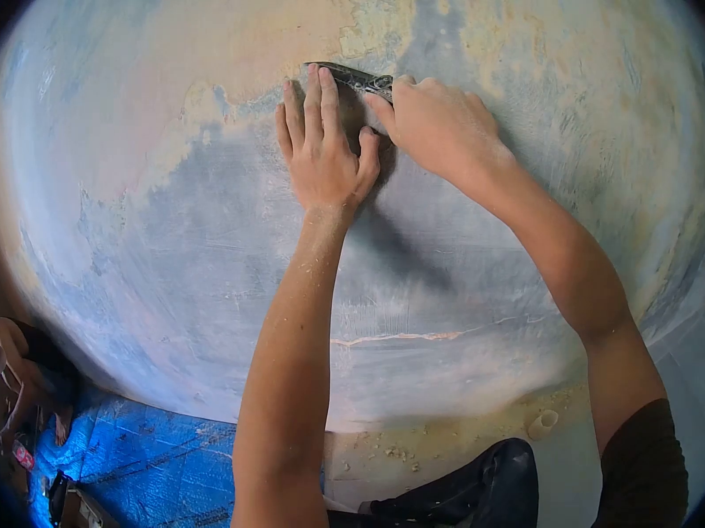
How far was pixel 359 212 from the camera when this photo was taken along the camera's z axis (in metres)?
0.34

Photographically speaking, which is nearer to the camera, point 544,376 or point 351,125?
point 351,125

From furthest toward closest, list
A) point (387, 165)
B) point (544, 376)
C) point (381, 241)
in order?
point (544, 376) → point (381, 241) → point (387, 165)

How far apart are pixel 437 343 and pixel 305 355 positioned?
0.35 meters

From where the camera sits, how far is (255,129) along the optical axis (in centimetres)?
27.8

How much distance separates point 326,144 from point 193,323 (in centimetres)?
42.1

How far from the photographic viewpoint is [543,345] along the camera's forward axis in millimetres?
509

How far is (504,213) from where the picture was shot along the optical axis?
0.592 feet

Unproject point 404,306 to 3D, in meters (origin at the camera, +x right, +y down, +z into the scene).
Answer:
(0.083, 0.069, 0.424)

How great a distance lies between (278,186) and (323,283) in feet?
0.50

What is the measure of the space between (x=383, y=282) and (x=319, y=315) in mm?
183

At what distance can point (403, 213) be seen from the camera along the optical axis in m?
0.34

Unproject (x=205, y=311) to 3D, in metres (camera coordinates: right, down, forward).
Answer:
(-0.268, 0.087, 0.435)

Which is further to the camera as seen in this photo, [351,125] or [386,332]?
[386,332]

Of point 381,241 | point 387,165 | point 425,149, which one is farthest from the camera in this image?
point 381,241

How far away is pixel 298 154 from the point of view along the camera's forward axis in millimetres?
270

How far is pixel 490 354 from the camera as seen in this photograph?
0.50 m

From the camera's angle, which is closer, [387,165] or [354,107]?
[354,107]

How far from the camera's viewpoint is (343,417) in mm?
638

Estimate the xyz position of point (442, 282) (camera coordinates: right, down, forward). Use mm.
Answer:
(137, 29, 400)

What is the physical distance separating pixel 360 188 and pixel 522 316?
0.40 metres

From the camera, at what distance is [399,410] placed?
2.035 feet

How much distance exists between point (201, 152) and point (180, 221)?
113mm
